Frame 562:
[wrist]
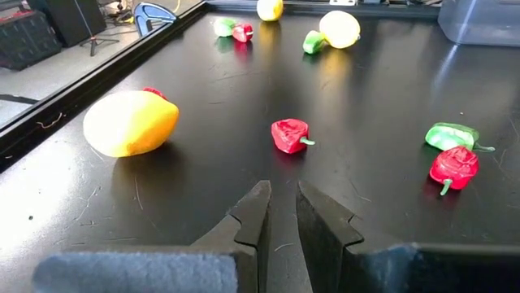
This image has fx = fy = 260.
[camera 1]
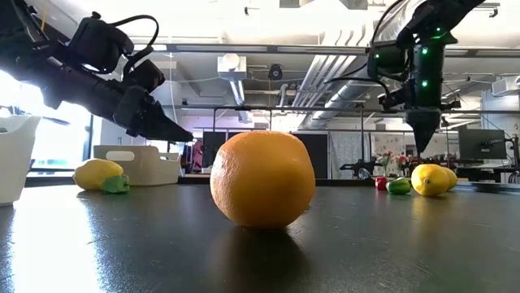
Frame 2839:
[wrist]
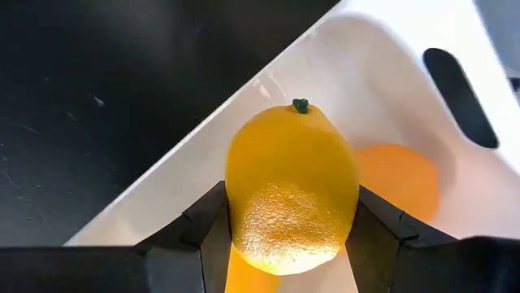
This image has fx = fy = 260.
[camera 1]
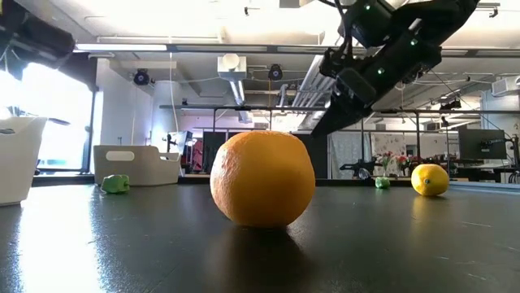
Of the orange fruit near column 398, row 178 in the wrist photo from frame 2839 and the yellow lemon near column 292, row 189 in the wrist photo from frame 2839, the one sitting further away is the orange fruit.
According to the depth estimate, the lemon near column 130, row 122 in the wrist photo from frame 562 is 0.22 metres from the camera.
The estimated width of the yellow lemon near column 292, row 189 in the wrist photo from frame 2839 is 0.04 metres.
